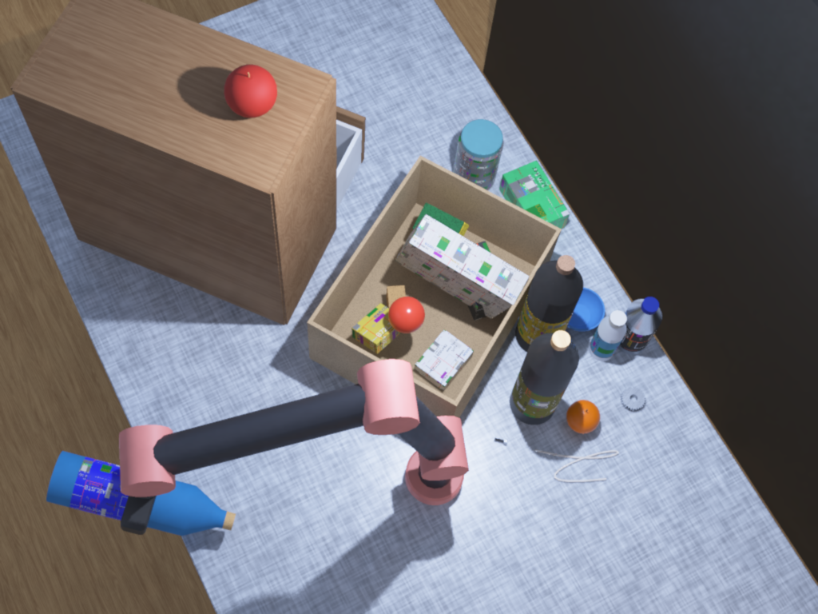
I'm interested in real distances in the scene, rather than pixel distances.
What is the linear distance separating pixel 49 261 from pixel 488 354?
4.693 ft

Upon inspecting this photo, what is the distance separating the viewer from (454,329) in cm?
223.8

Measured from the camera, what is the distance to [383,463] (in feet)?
6.974

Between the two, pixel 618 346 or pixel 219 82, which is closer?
pixel 219 82

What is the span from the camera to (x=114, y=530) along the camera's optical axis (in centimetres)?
272.6

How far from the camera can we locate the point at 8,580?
8.750 feet

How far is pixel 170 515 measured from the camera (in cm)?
196.4

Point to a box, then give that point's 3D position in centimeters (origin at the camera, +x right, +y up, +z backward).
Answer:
(375,329), at (-6.2, -4.2, -213.7)

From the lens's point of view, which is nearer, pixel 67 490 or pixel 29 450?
pixel 67 490

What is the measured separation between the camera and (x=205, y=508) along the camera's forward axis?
198.8cm

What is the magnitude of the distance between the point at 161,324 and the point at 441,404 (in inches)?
22.49

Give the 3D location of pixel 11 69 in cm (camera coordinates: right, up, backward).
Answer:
(-109.7, 65.6, -322.8)

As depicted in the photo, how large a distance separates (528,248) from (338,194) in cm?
38.4

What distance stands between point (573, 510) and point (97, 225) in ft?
3.340

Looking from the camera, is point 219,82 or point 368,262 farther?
point 368,262

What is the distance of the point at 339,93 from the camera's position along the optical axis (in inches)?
96.31

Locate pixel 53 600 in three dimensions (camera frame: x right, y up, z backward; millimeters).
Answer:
(-806, -665, -2654)

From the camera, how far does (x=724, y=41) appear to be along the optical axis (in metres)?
2.181
